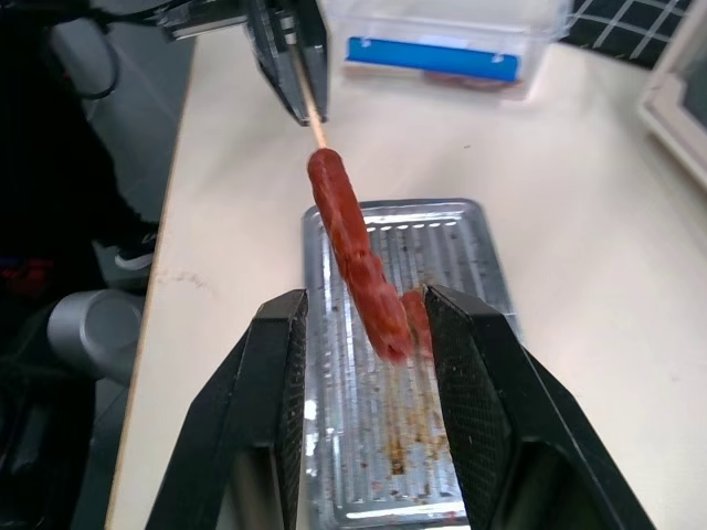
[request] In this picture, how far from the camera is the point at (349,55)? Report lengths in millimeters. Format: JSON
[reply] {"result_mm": 390}
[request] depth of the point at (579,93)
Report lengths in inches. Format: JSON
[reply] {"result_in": 15.7}
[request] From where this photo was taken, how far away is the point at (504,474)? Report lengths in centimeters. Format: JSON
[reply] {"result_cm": 6.0}
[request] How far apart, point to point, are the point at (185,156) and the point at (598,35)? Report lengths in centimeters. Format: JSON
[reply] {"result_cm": 40.9}
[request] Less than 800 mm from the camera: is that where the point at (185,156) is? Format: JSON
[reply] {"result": true}
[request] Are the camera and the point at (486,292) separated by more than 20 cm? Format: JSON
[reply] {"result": true}
